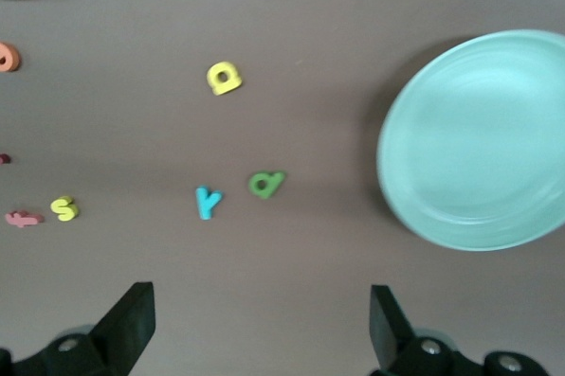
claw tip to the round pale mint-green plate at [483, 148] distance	26.5 cm
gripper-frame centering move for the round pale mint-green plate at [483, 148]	right 19.1 cm and up 5.0 cm
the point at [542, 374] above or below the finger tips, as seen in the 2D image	below
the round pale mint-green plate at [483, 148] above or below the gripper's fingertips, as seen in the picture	above
